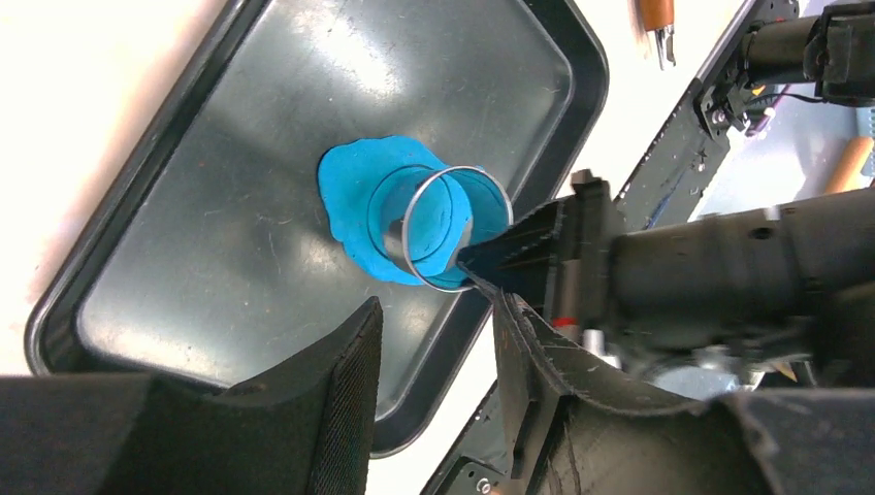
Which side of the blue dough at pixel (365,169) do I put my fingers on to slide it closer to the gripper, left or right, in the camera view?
left
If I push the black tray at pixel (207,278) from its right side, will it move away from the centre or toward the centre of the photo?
away from the centre
